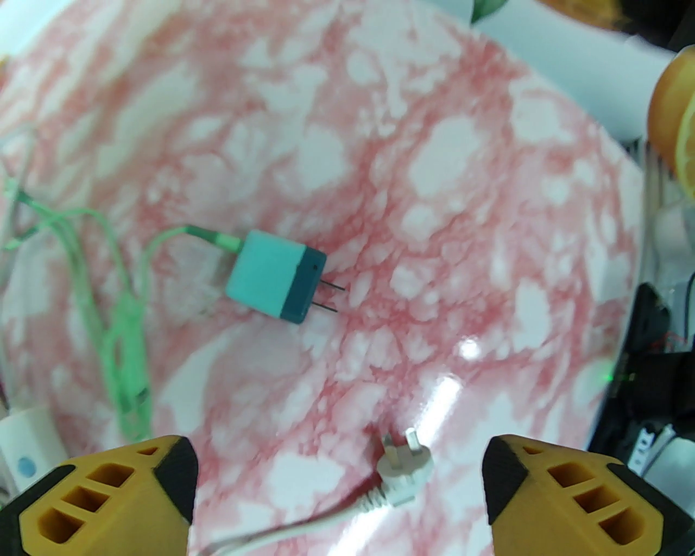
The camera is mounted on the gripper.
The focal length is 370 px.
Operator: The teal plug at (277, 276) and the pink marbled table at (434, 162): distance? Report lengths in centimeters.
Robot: 14.0
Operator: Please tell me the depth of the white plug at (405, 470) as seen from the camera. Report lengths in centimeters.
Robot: 17.9
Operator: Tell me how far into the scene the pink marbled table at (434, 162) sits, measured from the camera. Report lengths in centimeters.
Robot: 24.4
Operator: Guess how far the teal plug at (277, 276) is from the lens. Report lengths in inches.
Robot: 7.4
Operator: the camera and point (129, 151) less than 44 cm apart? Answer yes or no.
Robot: yes
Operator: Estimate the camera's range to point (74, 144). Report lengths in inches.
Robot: 8.3
